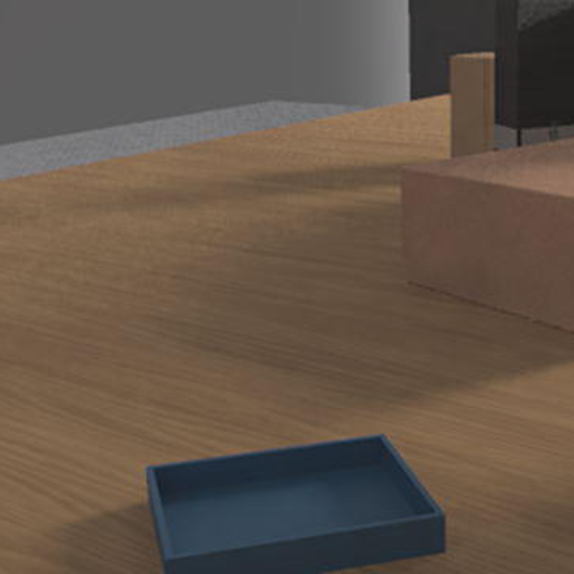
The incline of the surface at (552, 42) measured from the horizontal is 90°.
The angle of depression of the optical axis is 16°.
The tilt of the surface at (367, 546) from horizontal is 90°.
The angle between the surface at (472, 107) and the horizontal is 90°.
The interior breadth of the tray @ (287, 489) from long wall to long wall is 2 inches.
